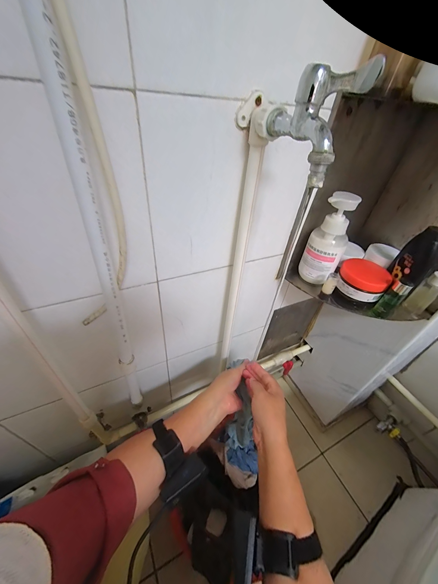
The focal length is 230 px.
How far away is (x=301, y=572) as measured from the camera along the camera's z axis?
25.9cm

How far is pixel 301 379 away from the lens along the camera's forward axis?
983 millimetres

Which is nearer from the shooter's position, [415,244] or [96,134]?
[96,134]

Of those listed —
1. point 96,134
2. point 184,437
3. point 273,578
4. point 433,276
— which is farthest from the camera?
point 433,276

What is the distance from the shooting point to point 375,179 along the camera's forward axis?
490mm

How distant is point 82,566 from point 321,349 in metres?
0.78

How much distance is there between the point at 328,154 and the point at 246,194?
0.473 ft

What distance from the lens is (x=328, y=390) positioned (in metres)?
0.84

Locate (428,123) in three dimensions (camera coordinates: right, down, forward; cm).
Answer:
(38.5, -31.0, 42.2)

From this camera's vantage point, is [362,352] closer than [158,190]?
No

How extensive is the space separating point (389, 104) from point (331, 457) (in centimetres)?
103.7

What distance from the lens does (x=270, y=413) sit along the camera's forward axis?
1.197 feet

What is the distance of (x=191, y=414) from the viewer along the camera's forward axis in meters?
0.41

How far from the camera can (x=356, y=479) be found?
79.7cm

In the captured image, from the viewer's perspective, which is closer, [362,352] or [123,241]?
[123,241]

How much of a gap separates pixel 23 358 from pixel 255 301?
0.48 m

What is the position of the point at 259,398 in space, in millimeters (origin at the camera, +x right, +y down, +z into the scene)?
(68, 178, 382)

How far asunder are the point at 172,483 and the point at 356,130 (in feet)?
2.06

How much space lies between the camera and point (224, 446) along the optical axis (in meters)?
0.73

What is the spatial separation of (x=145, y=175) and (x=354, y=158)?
0.38m

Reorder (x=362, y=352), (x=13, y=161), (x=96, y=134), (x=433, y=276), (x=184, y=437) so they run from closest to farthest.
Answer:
1. (x=96, y=134)
2. (x=13, y=161)
3. (x=184, y=437)
4. (x=433, y=276)
5. (x=362, y=352)

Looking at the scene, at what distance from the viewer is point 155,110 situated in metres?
0.25

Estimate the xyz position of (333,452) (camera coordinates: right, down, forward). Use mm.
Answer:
(429, 600, 857)
